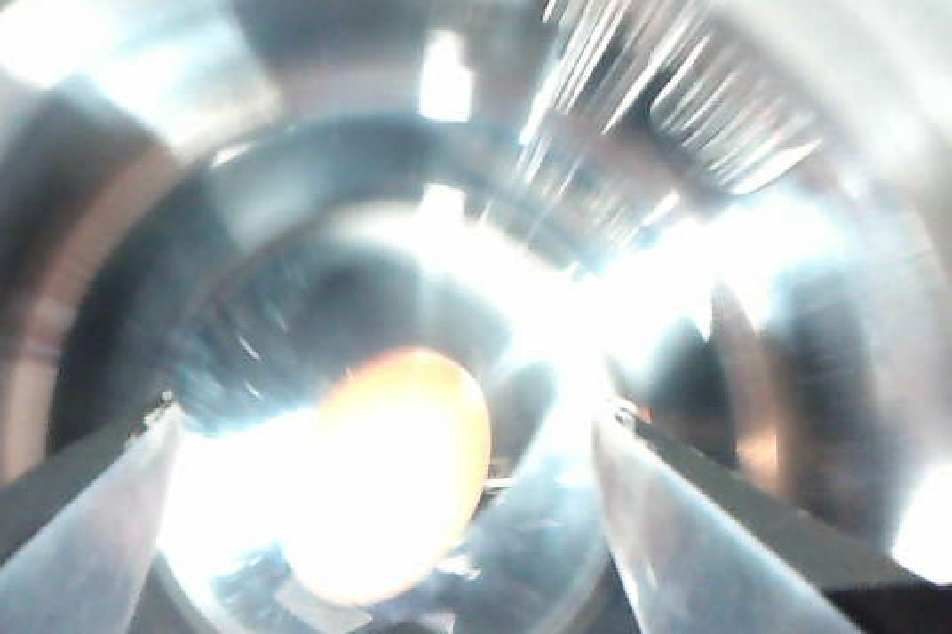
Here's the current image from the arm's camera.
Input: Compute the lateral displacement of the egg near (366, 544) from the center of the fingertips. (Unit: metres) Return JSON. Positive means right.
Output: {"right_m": -0.008}
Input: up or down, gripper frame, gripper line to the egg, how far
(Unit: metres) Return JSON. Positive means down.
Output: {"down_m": 0.082}
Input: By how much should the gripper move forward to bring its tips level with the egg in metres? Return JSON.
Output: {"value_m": 0.065}
